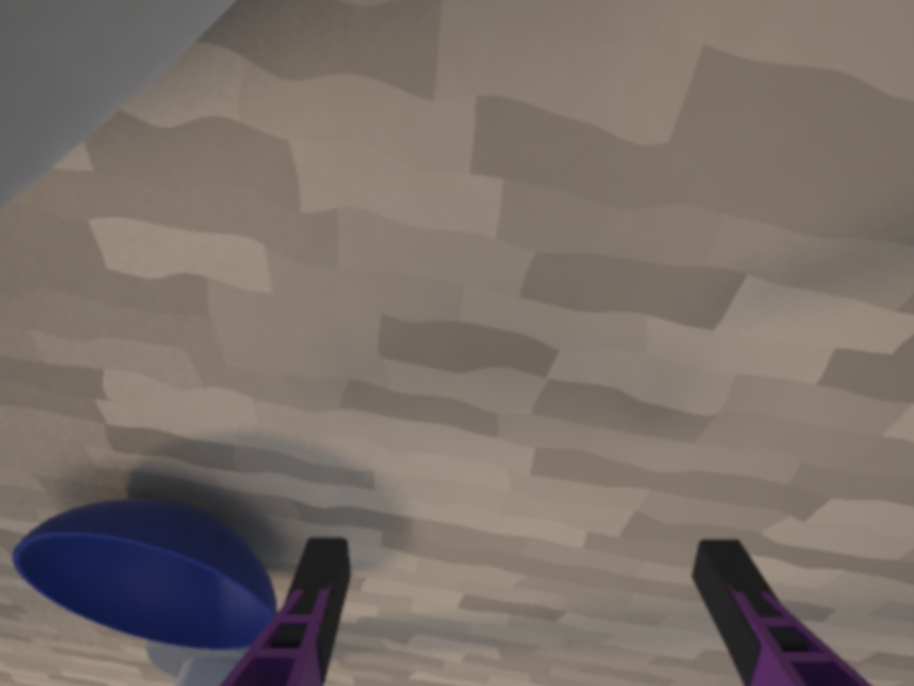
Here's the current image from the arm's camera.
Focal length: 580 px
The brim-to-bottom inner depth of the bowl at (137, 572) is 3.1 centimeters.
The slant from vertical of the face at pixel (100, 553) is 48°.
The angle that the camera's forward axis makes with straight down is 41°.
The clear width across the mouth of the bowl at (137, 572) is 9.6 centimeters.
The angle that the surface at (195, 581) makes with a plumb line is 52°.
